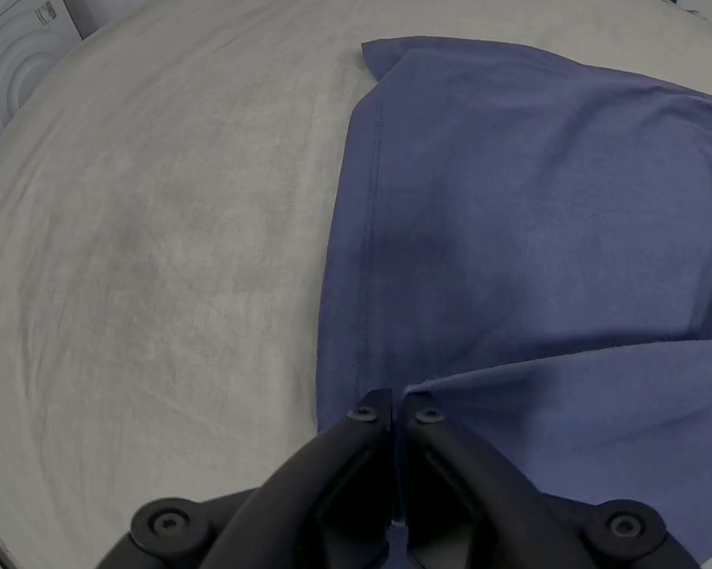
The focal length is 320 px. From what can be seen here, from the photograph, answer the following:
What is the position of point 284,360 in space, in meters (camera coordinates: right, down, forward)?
(-0.030, 0.032, 0.131)

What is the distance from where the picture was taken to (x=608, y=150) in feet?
0.47

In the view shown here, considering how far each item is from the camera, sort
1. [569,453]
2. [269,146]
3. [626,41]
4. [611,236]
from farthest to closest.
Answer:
[626,41] → [269,146] → [611,236] → [569,453]

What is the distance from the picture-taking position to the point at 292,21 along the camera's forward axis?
10.52 inches

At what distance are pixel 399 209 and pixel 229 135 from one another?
133 mm

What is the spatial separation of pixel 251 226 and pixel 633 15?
63.2 centimetres

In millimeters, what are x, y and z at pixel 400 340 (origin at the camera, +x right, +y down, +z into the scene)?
(17, 22, 125)

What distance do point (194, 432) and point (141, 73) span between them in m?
0.41

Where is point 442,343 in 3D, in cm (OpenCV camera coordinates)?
(3.3, 2.4, 12.2)

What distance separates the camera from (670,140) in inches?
5.43

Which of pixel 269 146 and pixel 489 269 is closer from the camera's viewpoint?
pixel 489 269

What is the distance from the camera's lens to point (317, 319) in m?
0.14

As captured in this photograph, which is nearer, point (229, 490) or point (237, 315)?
point (229, 490)

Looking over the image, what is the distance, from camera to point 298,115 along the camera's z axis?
18.9cm

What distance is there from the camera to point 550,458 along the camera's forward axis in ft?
0.34

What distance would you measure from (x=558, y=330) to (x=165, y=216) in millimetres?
216

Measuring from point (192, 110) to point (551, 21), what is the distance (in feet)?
1.24

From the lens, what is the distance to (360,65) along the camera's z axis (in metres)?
0.21

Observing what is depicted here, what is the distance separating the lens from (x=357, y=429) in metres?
0.09

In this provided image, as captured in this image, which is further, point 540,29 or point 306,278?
point 540,29

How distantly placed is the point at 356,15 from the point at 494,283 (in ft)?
1.02

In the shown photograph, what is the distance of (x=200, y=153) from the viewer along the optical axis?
190mm

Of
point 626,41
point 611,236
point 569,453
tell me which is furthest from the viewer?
point 626,41
